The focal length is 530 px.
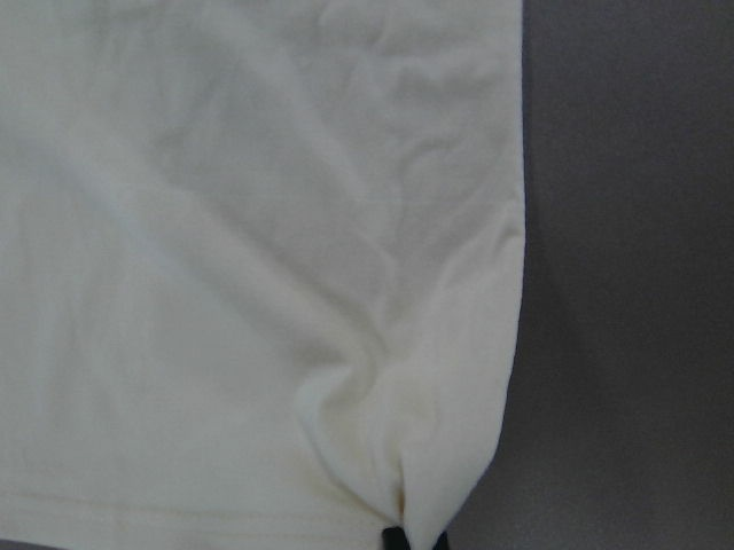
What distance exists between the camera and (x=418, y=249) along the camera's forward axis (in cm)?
18.3

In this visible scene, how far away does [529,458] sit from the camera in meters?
0.189

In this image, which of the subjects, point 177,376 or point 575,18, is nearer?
point 575,18

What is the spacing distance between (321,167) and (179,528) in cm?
14.4

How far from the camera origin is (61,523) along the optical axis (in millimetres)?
204

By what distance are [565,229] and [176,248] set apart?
0.450 ft

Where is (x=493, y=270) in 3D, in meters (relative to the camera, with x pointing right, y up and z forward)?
(0.043, 0.001, 0.181)

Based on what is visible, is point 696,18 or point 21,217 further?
point 21,217

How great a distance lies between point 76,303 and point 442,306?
5.33 inches

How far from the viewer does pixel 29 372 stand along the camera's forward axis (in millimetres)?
202

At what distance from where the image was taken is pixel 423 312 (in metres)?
0.185

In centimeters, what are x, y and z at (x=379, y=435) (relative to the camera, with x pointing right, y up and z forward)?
(0.4, -5.6, 18.2)

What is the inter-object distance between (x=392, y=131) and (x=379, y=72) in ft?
0.066

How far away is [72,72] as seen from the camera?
193mm

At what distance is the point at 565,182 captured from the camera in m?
0.178

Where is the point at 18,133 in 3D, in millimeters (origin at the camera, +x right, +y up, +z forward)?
(-130, 52, 197)

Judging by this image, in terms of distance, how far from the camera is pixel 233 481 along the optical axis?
0.193 metres

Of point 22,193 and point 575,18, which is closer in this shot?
point 575,18

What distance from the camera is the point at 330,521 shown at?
0.617 feet

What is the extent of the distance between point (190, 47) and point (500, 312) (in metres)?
0.143
